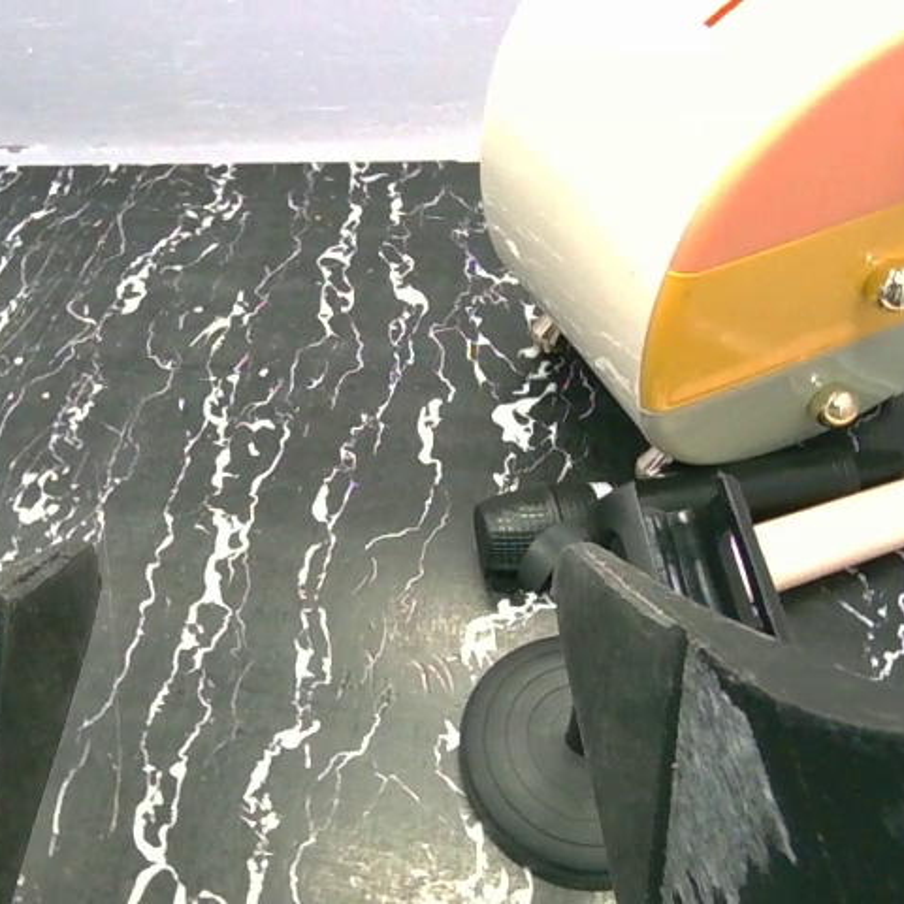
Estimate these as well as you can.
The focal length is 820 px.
**Question:** Going 6 cm along the direction the fingers point: short of the microphone @ [526, 533] still?
**Answer:** yep

